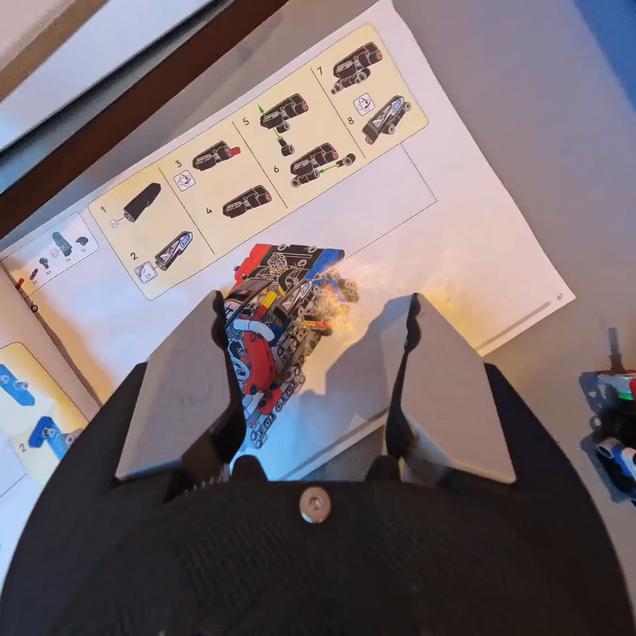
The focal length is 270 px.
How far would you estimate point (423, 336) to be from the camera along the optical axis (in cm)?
9.8

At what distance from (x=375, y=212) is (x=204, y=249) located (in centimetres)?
9.8

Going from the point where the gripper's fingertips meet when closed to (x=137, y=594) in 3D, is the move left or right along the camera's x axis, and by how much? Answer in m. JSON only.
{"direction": "left", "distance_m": 0.027}

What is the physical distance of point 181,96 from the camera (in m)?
0.152

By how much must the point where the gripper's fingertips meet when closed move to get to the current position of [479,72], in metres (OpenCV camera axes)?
(0.093, -0.125, 0.000)

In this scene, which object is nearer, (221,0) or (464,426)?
(464,426)

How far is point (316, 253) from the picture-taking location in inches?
5.86

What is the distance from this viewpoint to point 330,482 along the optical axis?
0.053 meters

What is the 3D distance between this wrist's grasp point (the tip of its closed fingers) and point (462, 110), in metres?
0.132

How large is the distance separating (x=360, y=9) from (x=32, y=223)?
222mm

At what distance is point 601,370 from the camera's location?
14.9 centimetres

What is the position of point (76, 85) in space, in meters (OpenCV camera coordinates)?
(-0.135, -0.129, 0.149)

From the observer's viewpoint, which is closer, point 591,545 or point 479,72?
point 591,545

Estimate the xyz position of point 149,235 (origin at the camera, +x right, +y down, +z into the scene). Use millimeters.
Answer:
(-93, -45, 147)

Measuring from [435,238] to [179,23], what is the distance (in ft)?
0.615

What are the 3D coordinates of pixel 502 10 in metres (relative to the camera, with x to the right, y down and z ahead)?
(0.106, -0.176, 0.153)

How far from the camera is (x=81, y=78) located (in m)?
0.149

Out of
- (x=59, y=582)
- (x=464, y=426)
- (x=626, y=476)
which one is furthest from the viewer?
(x=626, y=476)

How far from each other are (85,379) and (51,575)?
5.13 inches

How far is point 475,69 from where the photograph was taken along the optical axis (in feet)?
0.500

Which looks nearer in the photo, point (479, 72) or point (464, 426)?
point (464, 426)

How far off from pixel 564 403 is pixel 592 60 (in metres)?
0.195

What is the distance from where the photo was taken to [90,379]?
145 millimetres

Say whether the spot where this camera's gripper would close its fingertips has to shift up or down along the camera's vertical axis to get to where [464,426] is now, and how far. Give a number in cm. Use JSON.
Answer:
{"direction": "down", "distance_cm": 4.3}

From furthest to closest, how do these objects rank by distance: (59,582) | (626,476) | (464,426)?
1. (626,476)
2. (464,426)
3. (59,582)

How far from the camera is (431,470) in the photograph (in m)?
0.064

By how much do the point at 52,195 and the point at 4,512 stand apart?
16.4 cm
